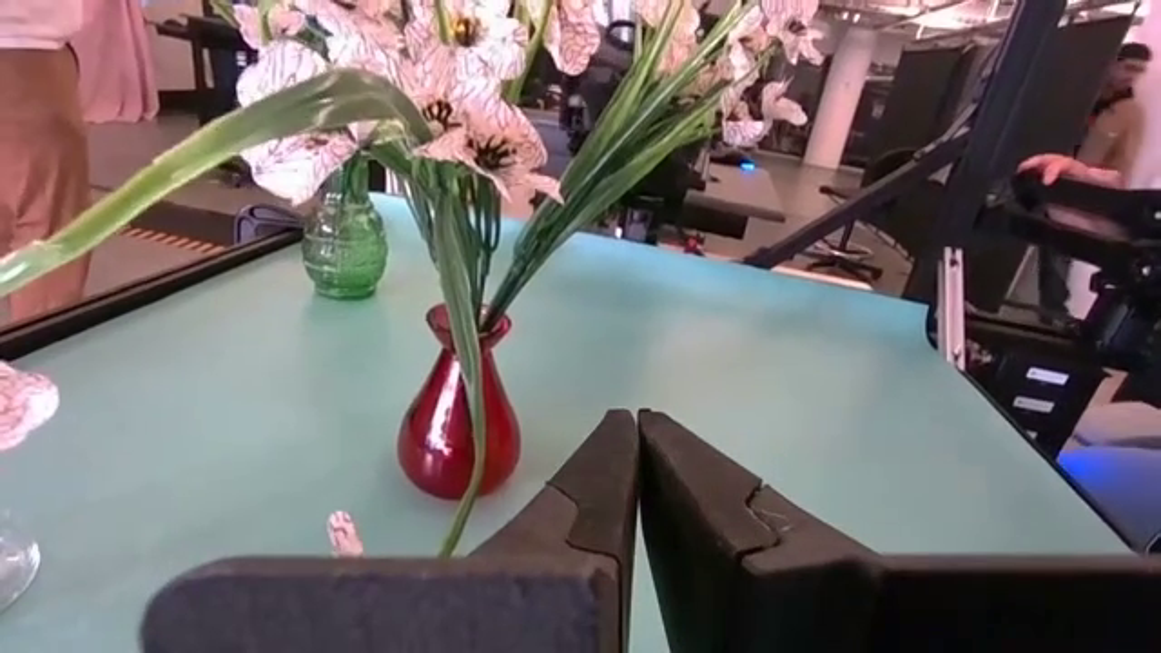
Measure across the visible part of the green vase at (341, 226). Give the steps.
Physical span ≈ 6.5 cm
Edges: (305, 226), (381, 226)
Span in pixels = 381 - 305 = 76 px
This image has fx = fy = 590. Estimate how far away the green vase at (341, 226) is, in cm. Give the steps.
Depth = focal length × physical span / span in pixels = 590 × 6.5 / 76 = 50.5 cm
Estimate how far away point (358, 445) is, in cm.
35.8
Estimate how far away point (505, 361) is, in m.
0.476
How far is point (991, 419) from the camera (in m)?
0.512
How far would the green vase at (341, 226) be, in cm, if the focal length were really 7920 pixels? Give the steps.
Depth = focal length × physical span / span in pixels = 7920 × 6.5 / 76 = 677.4 cm
